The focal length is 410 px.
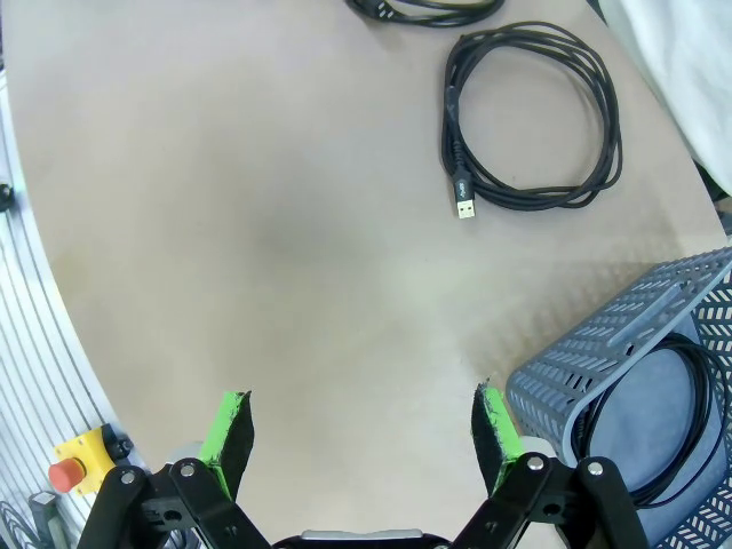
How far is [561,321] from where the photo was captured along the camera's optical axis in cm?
31.0

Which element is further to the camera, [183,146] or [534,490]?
[183,146]

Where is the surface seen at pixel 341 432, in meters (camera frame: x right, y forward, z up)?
(-0.019, 0.307, -0.115)

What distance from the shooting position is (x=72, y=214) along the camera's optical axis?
1.015ft

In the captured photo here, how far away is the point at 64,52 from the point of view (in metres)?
0.313

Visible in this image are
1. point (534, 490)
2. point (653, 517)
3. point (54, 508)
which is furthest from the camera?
point (54, 508)

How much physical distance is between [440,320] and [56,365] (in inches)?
20.03

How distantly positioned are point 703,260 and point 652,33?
226 mm

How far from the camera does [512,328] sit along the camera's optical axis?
309 mm

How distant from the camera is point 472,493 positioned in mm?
306

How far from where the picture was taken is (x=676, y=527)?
0.296m

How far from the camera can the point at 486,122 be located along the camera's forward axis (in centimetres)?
31.3

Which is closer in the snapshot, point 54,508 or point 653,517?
point 653,517

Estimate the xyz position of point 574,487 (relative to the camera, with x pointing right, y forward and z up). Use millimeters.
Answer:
(50, 82, -49)

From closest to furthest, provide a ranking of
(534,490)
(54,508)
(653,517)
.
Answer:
(534,490)
(653,517)
(54,508)

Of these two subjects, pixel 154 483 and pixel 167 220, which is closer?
pixel 154 483

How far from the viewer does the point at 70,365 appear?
44.9cm

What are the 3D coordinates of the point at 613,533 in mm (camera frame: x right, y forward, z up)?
(50, 62, -50)

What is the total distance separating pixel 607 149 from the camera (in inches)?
11.64

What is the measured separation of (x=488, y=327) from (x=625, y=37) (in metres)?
0.327

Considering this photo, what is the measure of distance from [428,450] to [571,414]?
0.152 metres

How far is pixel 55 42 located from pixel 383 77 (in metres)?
0.382

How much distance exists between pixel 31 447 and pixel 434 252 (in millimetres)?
638
